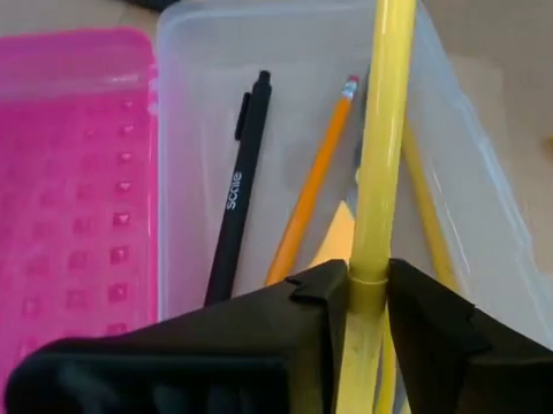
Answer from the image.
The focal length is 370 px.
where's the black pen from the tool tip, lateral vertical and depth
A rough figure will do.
left: 43 mm, up: 37 mm and forward: 94 mm
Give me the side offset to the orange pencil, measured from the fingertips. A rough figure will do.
left: 22 mm
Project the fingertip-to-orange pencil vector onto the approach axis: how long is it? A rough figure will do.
47 mm
